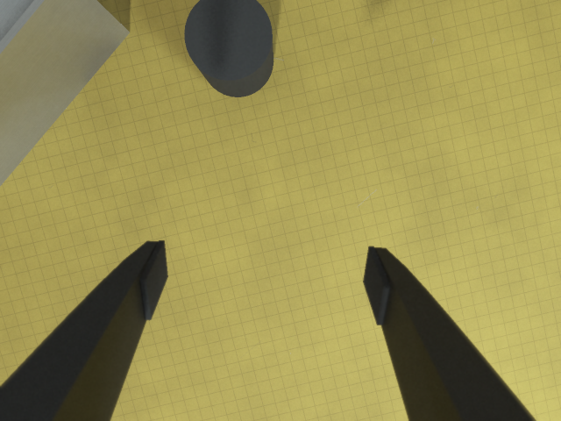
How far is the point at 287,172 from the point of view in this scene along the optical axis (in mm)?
253

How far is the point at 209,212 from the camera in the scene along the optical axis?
0.836ft

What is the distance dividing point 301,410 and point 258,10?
237 millimetres

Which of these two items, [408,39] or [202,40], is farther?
[408,39]

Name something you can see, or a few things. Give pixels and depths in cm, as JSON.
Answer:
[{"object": "cylinder", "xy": [230, 45], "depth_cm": 20.4}]

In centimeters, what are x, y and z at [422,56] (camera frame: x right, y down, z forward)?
(8.5, -9.2, 24.8)

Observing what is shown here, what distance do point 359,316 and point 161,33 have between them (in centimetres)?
21.1

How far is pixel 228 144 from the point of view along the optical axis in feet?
0.825

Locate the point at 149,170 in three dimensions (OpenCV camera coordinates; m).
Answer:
(-0.080, -0.024, 0.253)

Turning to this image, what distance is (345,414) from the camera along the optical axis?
0.871 ft

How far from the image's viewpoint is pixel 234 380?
263 millimetres

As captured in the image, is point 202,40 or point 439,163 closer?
point 202,40

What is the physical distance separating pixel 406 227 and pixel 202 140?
5.38 inches

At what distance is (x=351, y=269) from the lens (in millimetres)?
258

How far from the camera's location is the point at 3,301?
25.9 centimetres

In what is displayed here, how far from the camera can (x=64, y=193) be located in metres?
0.254

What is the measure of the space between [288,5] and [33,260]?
22.0 cm

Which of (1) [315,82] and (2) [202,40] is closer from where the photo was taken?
(2) [202,40]
